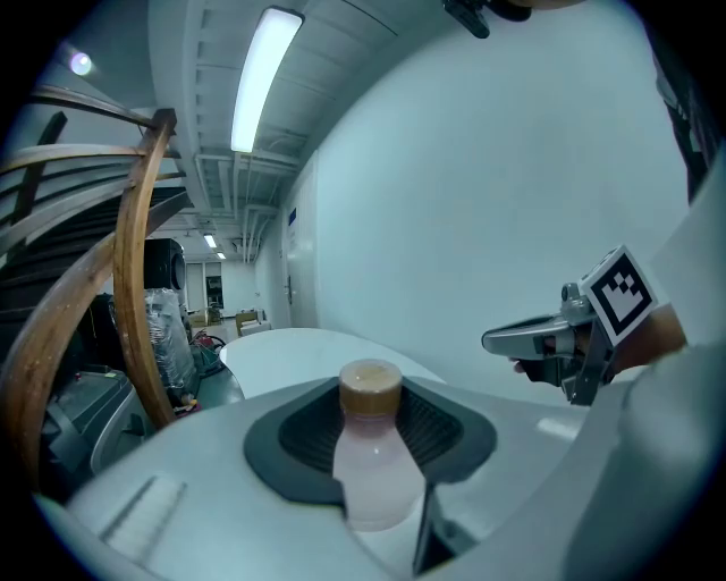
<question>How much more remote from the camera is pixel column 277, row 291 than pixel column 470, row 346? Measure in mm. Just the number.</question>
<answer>1946</answer>
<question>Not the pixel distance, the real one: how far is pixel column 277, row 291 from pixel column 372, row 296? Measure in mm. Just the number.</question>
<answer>2115</answer>
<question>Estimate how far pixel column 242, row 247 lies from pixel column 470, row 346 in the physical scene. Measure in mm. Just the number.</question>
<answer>4398</answer>
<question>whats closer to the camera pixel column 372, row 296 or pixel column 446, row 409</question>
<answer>pixel column 446, row 409</answer>
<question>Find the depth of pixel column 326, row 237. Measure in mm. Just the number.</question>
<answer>1031</answer>
